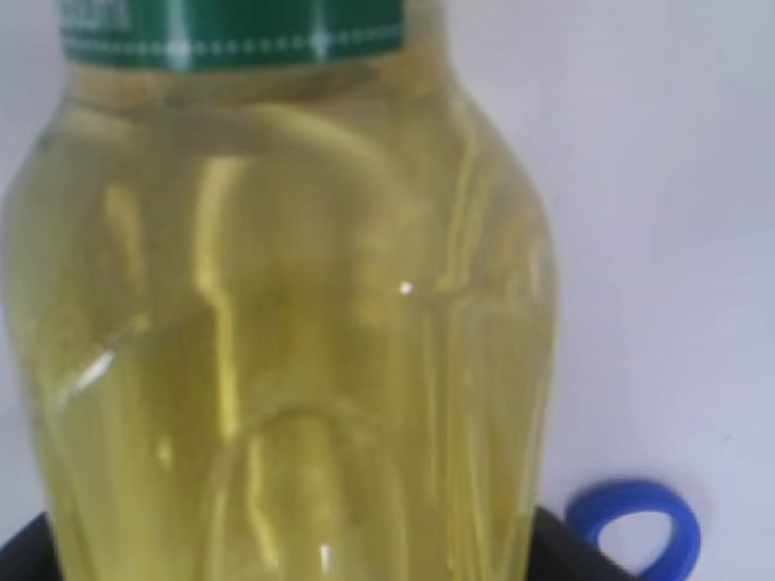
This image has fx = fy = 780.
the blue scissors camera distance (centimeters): 16.2
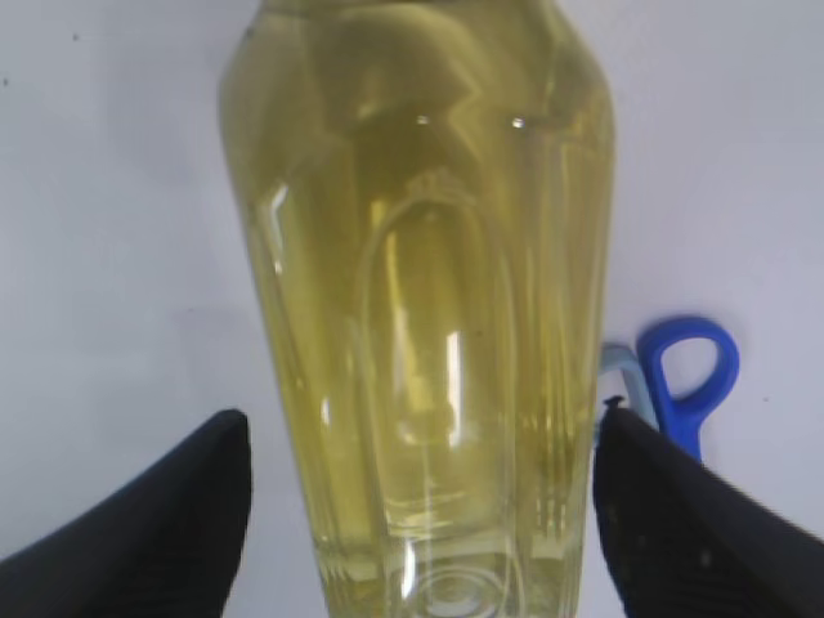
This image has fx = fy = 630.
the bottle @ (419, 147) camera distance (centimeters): 13.4
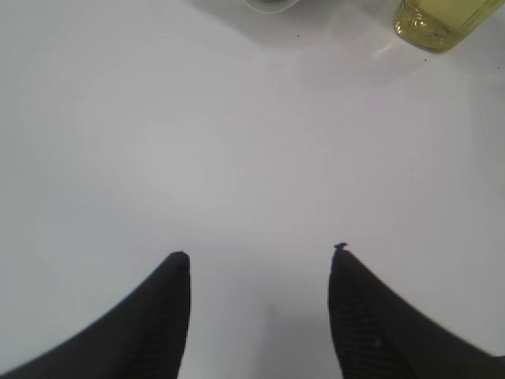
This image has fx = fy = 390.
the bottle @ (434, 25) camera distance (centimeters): 32.9
